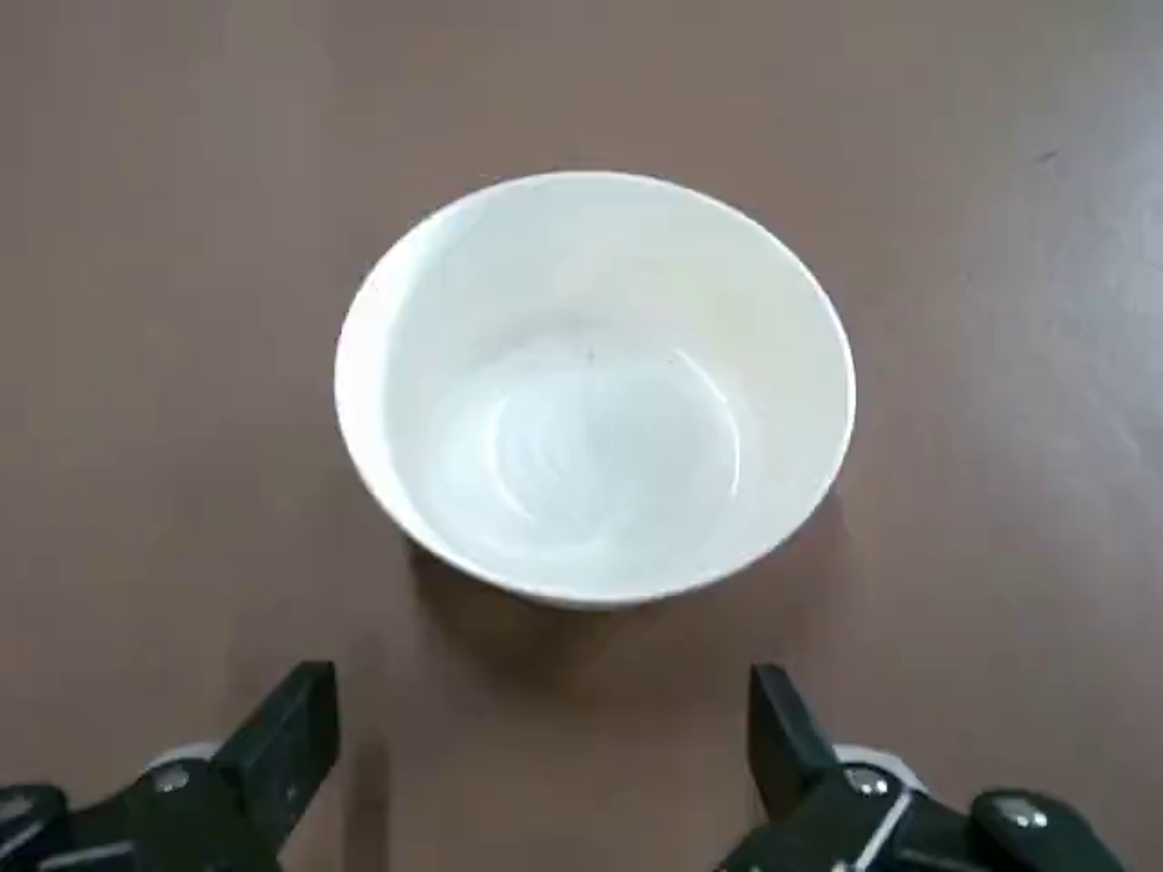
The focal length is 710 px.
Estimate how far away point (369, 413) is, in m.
0.16
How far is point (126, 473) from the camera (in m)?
0.19
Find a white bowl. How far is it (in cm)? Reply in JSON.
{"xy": [595, 386], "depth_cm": 19.8}
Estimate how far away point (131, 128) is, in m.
0.25
